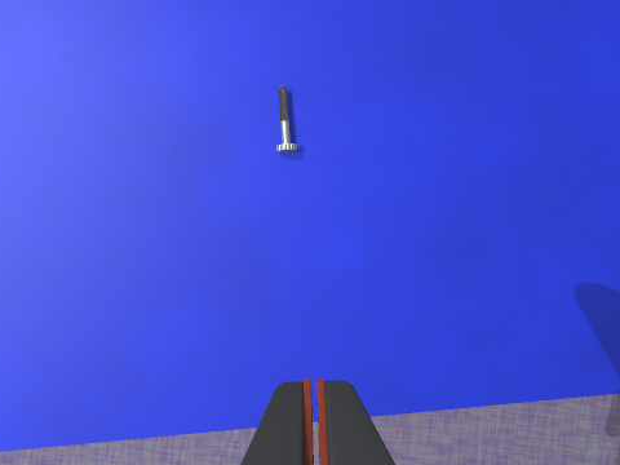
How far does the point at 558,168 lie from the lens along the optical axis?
0.305m

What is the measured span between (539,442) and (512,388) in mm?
30

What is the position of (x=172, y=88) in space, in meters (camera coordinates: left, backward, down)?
(0.064, -0.286, -0.067)

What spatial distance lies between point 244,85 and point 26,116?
10.0 centimetres

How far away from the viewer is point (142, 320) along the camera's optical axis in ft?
0.929

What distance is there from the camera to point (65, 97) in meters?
0.281

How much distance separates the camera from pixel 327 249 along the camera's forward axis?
0.292 meters

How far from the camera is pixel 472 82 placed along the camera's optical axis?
0.987 ft

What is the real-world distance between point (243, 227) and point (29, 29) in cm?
13.2

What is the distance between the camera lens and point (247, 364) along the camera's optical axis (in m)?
0.288

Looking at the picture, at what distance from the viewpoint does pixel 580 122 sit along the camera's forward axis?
1.005 ft

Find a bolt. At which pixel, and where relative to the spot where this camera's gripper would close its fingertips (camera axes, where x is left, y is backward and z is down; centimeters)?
(284, 123), offset (1.2, -19.8, -7.3)

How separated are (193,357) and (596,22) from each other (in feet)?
0.841

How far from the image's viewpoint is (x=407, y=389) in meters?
0.295

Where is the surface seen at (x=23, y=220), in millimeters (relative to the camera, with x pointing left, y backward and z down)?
(129, -279, -6)
